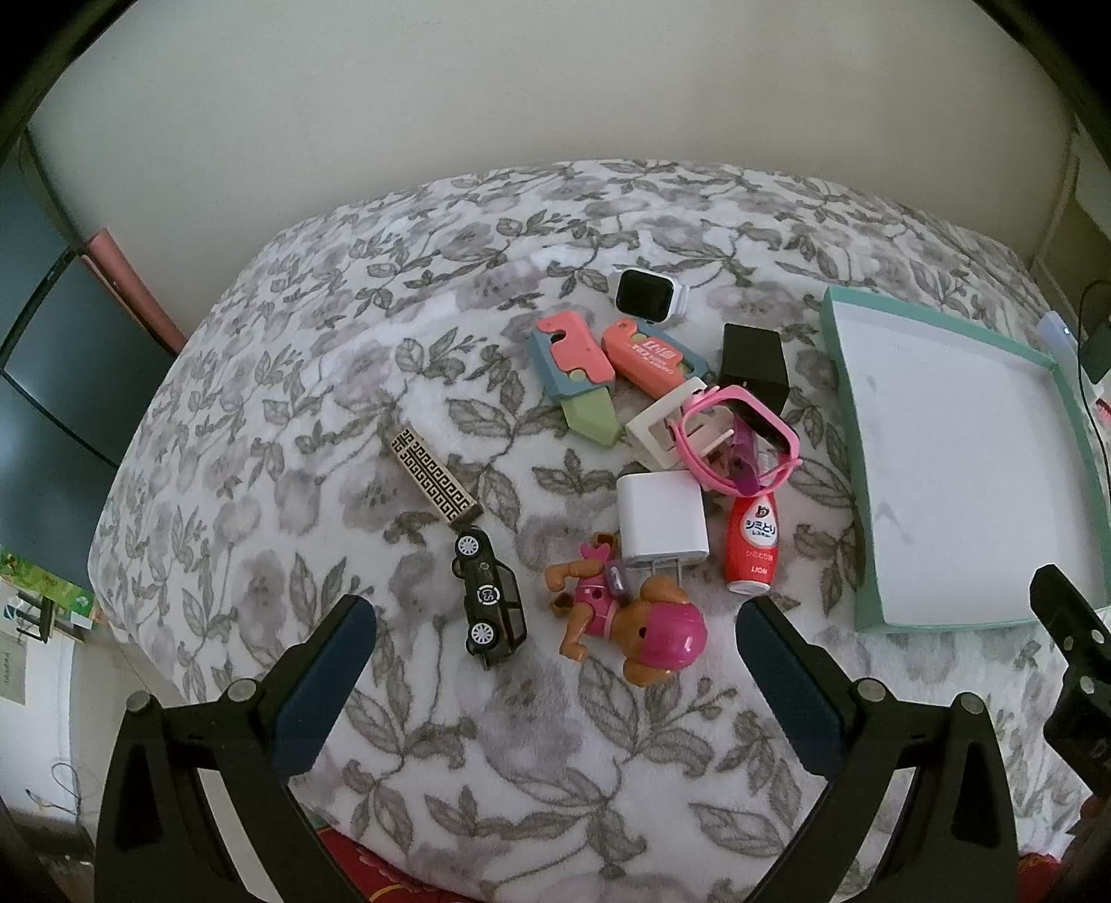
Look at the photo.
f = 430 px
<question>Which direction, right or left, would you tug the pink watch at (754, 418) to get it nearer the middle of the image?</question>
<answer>left</answer>
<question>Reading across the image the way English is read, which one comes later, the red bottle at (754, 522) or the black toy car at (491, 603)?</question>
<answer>the red bottle</answer>
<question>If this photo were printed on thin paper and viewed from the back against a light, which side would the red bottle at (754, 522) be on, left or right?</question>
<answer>left</answer>
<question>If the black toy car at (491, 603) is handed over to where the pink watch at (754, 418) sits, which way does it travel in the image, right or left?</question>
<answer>right</answer>
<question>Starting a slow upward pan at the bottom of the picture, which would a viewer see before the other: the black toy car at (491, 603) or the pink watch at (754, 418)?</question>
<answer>the black toy car</answer>
